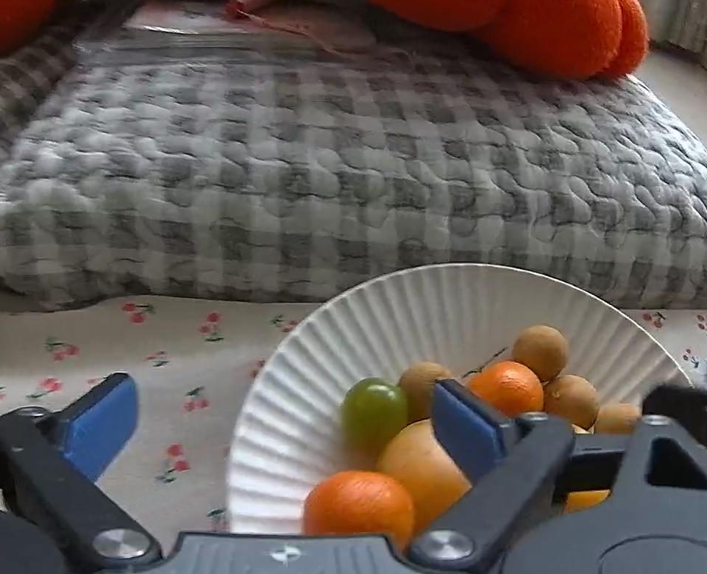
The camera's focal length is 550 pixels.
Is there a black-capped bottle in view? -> Nope
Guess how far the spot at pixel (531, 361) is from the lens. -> Roughly 234 millimetres
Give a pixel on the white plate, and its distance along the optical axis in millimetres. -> (294, 381), 217 millimetres
